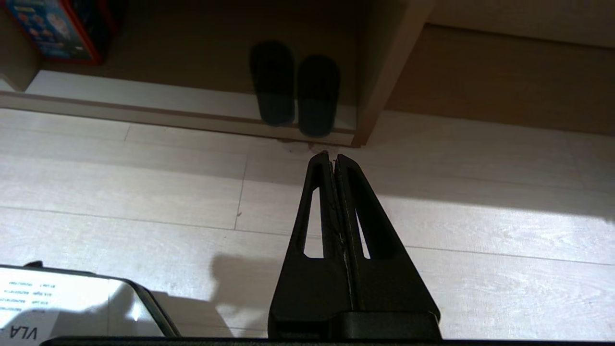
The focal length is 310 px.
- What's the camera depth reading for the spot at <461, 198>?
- roughly 77.8 centimetres
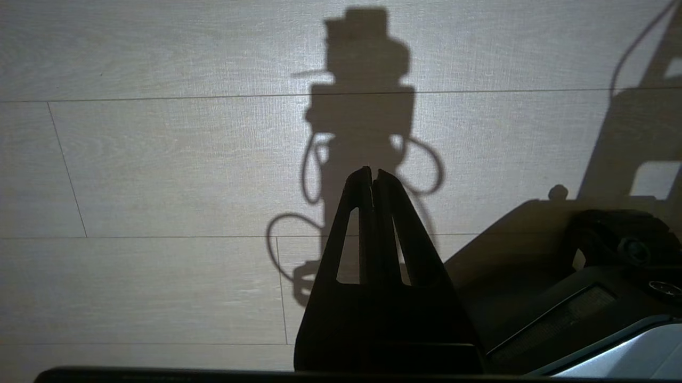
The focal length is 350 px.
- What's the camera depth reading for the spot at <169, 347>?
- roughly 58.1 centimetres
